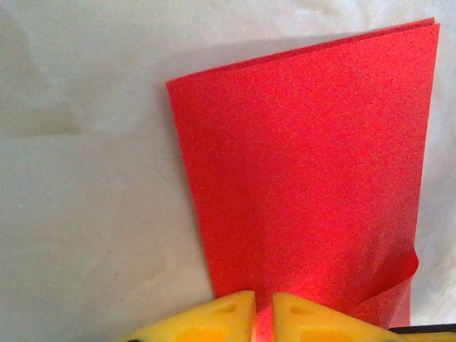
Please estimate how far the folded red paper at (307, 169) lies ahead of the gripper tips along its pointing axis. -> ~1.4 centimetres.
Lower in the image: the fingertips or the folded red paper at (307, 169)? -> The fingertips.
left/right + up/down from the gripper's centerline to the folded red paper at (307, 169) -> 1.2 centimetres right; 3.7 centimetres up.
